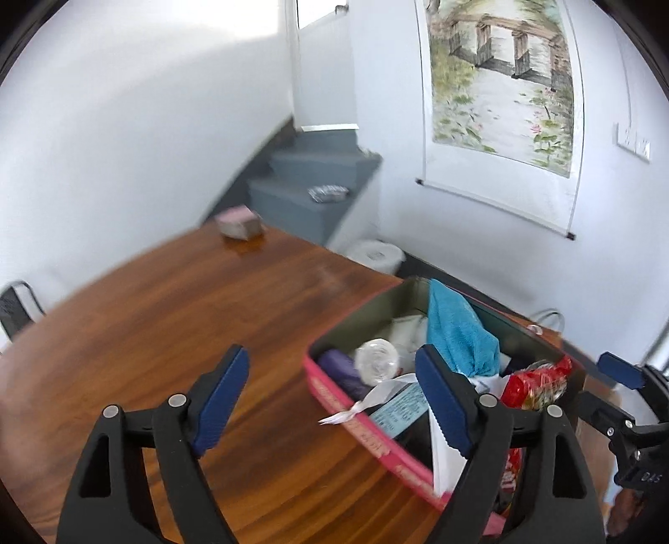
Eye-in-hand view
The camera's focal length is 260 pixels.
- How far back is the small pink-topped block @ <238, 222> relative to the wooden table @ <167, 318>, as seen by the camera? Round it.
- Approx. 19 cm
- Determine whether the red snack packet @ <535, 385> or the surface at <491, 280> is closer to the camera.
- The red snack packet @ <535, 385>
- distance from the surface at <310, 179> to the small pink-topped block @ <238, 222>? Round it.
- Approx. 115 cm
- How far are the wooden table @ <167, 318> and the surface at <491, 280> from each other? Round it.
- Approx. 126 cm
- How far off is the pink-red box @ <356, 431> from whoever took this picture? Round it.
- Approx. 19 cm
- Which is the more distant of the surface at <310, 179> and the blue cloth pouch @ <460, 331>?
- The surface at <310, 179>
- Depth of the surface at <363, 438> from the viewer? Round it.
- Approx. 19 cm
